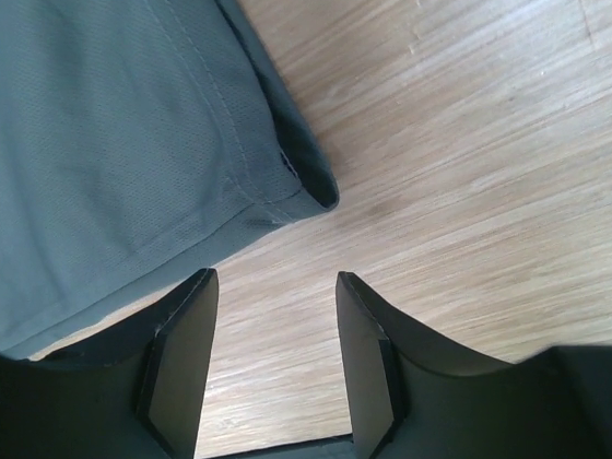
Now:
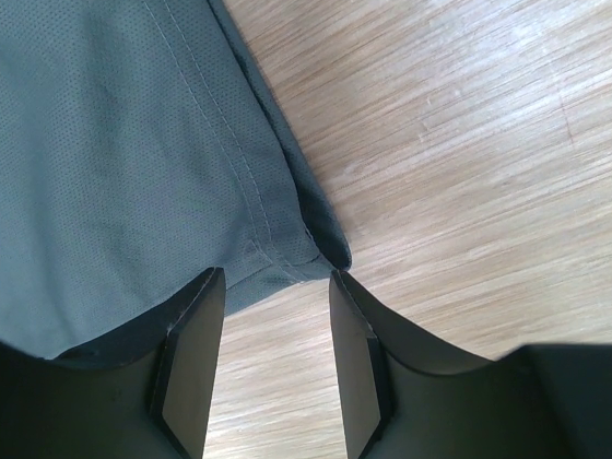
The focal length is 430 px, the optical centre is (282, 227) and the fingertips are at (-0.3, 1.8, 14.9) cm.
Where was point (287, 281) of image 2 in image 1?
[272, 223]
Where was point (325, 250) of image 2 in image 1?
[309, 187]
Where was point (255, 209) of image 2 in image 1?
[230, 142]
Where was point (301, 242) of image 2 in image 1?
[279, 174]
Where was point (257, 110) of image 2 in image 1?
[224, 27]
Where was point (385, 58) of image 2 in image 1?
out of view
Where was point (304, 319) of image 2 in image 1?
[296, 267]
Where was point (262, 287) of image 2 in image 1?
[246, 231]
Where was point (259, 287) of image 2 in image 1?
[243, 231]
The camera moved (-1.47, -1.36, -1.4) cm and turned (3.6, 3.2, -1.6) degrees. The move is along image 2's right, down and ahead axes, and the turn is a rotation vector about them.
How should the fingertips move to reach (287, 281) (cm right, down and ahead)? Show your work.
In image 1: (272, 223)
Lens distortion: small
Without the rotation = (272, 223) rotated by (-3.6, -3.2, 1.6) degrees = (248, 249)
Shift in x = 248 − 287 = -39 px
Pixels from centre = 248 − 282 = -34 px
Depth = (focal length × move right − pixels from centre × move ahead) / shift = (430 × (-1.47) − (-34) × (-1.4)) / (-39) = (-632.1 − 47.6) / (-39) = -679.7 / (-39) = 17.4 cm
Right of the camera = (x − centre x) × depth / focal length = (287 − 282) × 17.4 / 430 = 0.2 cm
Down from the camera = (y − centre y) × depth / focal length = (281 − 227) × 17.4 / 430 = 2.2 cm
Offset = (right, down, depth) − fingertips = (0.2, 2.2, 17.4) − (-0.3, 1.8, 14.9) = (0.5, 0.4, 2.5) cm
Would the fingertips close on that exact spot? no
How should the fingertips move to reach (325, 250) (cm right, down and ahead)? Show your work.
In image 1: (309, 187)
Lens distortion: small
Without the rotation = (309, 187) rotated by (-3.6, -3.2, 1.6) degrees = (286, 215)
Shift in x = 286 − 325 = -39 px
Pixels from centre = 286 − 282 = 4 px
Depth = (focal length × move right − pixels from centre × move ahead) / shift = (430 × (-1.47) − 4 × (-1.4)) / (-39) = (-632.1 − (-5.6)) / (-39) = -626.5 / (-39) = 16.1 cm
Right of the camera = (x − centre x) × depth / focal length = (325 − 282) × 16.1 / 430 = 1.6 cm
Down from the camera = (y − centre y) × depth / focal length = (250 − 227) × 16.1 / 430 = 0.9 cm
Offset = (right, down, depth) − fingertips = (1.6, 0.9, 16.1) − (-0.3, 1.8, 14.9) = (1.9, -0.9, 1.2) cm
Would the fingertips close on that exact spot? maybe
